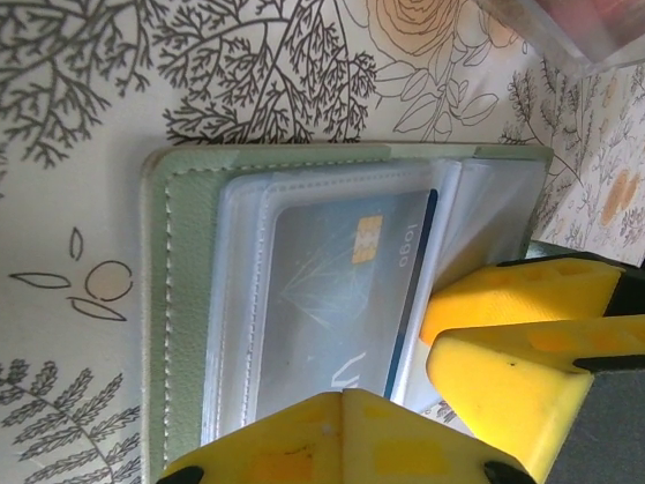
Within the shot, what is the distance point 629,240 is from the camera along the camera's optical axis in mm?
381

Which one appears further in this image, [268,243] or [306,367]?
[306,367]

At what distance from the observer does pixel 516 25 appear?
0.418ft

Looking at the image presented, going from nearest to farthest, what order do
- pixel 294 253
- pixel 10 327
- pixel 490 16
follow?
pixel 10 327, pixel 294 253, pixel 490 16

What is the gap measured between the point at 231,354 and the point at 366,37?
6.9 centimetres

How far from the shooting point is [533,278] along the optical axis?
0.490 feet

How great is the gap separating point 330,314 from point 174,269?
0.039 metres

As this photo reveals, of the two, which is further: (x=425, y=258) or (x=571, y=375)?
(x=425, y=258)

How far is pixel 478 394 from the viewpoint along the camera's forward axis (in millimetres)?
113

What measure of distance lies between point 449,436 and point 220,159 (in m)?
0.058

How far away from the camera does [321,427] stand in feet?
0.244

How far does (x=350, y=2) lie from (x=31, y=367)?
0.276 feet

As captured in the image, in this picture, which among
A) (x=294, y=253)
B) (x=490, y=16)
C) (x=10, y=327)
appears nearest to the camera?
(x=10, y=327)

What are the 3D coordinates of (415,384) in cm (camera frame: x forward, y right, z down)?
(15.5, 3.3, 4.9)

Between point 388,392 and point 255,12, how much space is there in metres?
0.110

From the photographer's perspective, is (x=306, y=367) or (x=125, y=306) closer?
(x=125, y=306)

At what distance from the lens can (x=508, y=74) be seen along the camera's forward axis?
5.42 inches

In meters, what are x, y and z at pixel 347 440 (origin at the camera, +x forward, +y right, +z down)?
(0.070, 0.004, 0.031)

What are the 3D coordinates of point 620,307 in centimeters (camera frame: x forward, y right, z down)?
(14.0, 9.6, 2.1)

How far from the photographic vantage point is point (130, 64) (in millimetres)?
64

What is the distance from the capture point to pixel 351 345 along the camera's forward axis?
11.3 centimetres

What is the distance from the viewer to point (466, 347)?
4.51 inches
